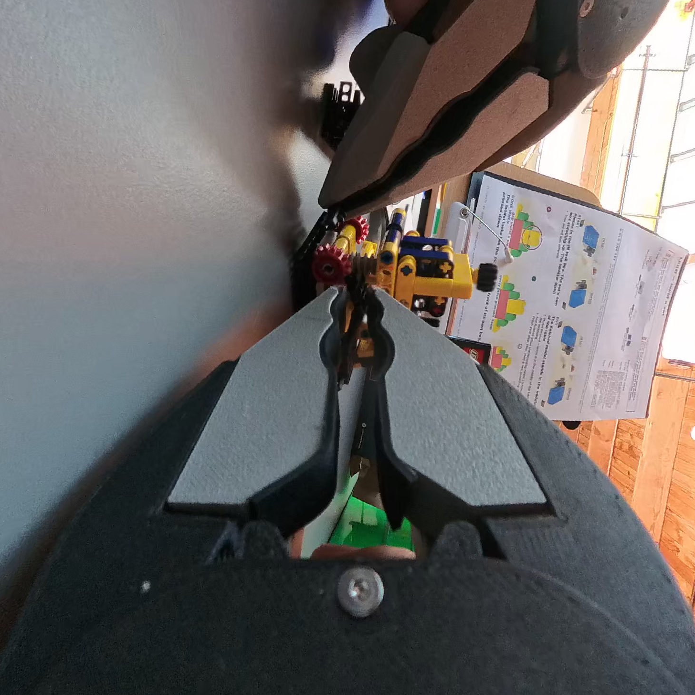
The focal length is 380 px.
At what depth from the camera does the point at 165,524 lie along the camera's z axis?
0.209ft

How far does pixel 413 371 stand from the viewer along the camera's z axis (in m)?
0.093

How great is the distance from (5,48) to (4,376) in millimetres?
42

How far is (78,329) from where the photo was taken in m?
0.065

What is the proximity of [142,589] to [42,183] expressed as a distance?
2.31 inches

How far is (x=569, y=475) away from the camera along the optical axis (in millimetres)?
69

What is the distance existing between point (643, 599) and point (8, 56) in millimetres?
109

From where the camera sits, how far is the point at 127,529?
6.3cm

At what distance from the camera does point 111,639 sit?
4.8 centimetres

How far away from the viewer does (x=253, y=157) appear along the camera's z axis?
0.108 metres

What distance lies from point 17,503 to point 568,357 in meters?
0.569

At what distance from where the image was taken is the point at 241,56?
0.092 metres

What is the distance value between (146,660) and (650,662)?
58 millimetres

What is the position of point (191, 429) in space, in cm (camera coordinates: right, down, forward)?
(-3.1, 1.6, 7.9)

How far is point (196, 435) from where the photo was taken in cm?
7.8

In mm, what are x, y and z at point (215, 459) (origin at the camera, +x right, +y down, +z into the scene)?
(-24, 20, 73)

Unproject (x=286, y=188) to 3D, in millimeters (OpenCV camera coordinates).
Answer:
(-21, -57, 133)

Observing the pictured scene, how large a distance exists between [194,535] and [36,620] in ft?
0.066
